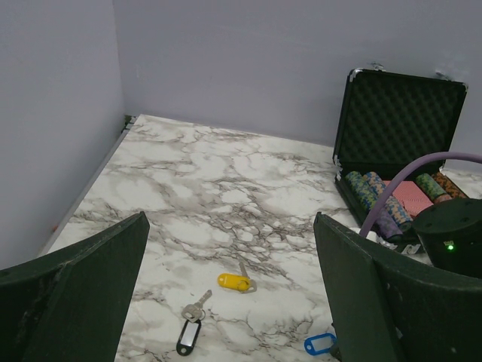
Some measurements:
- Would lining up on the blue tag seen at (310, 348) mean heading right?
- yes
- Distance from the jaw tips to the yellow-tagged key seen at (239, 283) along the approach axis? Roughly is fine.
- 0.09 meters
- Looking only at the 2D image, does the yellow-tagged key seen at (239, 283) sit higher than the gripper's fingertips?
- no
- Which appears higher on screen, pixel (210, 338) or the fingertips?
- the fingertips
